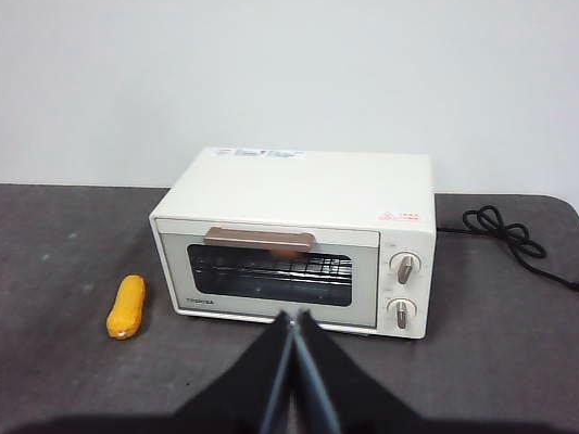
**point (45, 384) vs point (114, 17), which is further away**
point (114, 17)

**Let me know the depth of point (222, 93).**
97.5cm

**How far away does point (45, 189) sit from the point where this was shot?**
111.5cm

